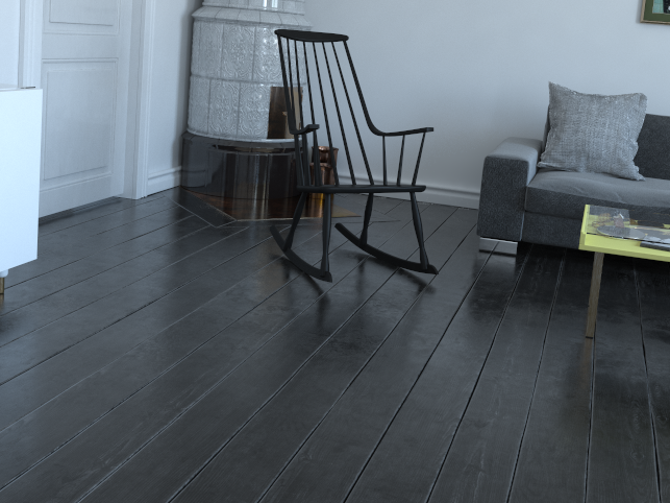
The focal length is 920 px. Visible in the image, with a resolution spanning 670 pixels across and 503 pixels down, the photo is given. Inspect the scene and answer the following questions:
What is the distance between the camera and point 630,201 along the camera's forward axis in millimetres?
4282

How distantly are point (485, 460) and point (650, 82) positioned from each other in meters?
3.56

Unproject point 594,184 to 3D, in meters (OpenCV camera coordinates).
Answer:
(1.28, -0.33, 4.45)

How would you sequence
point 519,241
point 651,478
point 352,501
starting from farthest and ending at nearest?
point 519,241
point 651,478
point 352,501

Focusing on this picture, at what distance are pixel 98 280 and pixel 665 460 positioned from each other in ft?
7.11

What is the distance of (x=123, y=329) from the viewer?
308cm

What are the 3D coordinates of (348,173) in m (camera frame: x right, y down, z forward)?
(0.09, -0.50, 5.86)

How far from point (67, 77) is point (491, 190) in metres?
2.12

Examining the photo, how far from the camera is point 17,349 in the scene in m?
2.84

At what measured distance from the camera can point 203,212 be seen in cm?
493

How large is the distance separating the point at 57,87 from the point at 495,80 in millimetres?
2549

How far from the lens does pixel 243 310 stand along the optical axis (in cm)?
336

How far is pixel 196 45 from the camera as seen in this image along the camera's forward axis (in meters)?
5.36

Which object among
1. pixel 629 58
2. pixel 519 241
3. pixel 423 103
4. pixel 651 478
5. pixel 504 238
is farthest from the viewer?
pixel 423 103

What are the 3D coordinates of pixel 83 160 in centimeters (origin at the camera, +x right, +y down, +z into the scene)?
(-127, -47, 470)

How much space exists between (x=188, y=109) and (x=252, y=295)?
94.4 inches

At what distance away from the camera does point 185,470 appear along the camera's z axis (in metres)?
2.19

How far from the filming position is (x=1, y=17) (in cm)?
381

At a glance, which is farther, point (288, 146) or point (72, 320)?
point (288, 146)

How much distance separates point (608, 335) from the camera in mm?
3379

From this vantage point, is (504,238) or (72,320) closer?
(72,320)

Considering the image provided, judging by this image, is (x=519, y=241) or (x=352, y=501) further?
(x=519, y=241)

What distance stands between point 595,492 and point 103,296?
191 cm
